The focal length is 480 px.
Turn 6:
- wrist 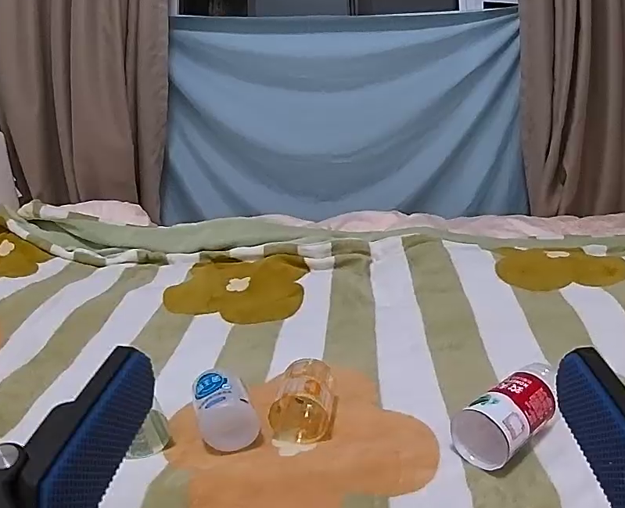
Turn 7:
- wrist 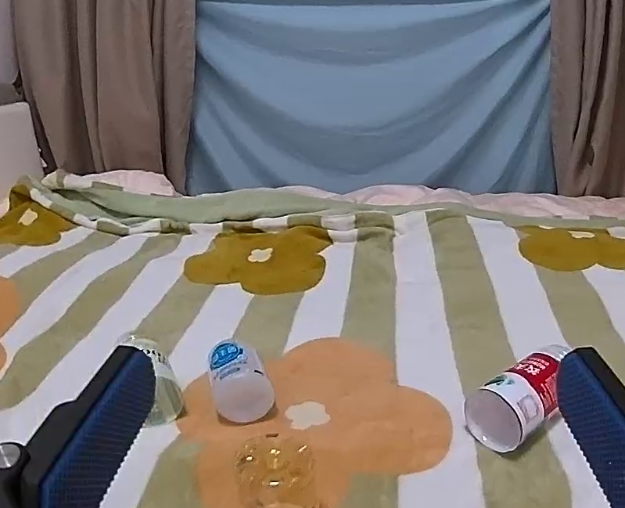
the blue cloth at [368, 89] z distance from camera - 1.258 m
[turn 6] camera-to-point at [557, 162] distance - 1.107 m
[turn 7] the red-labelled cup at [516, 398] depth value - 0.360 m
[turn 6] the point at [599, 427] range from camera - 0.083 m
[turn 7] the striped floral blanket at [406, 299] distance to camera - 0.642 m
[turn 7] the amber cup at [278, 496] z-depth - 0.282 m
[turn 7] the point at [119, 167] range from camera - 1.233 m
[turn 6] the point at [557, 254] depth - 0.748 m
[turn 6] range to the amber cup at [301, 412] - 0.447 m
